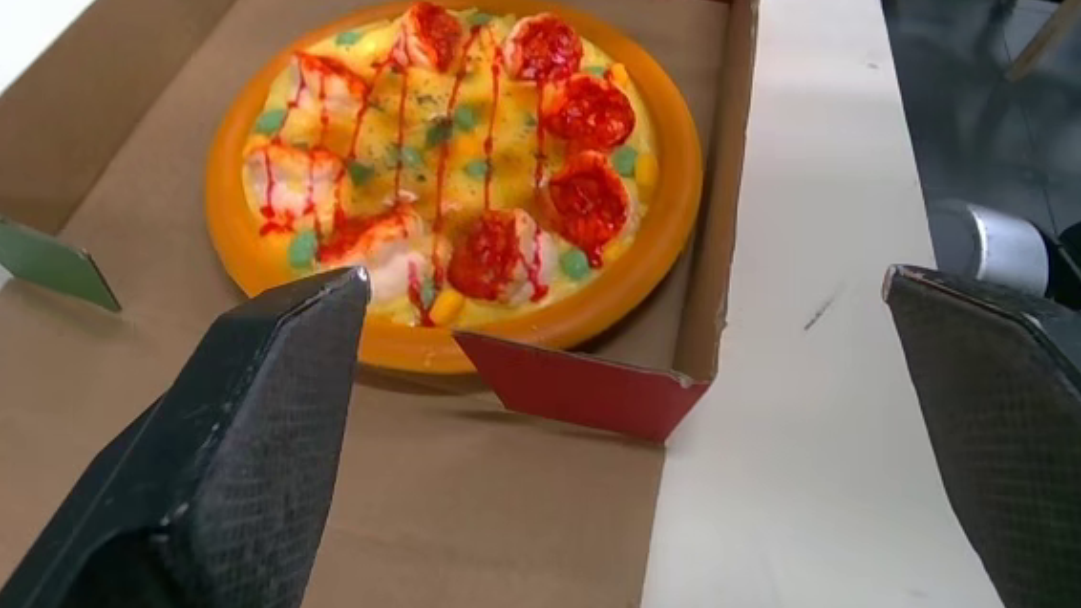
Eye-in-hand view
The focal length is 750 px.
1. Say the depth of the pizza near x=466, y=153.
0.260 m
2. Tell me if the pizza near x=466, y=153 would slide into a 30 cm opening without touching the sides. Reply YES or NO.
YES
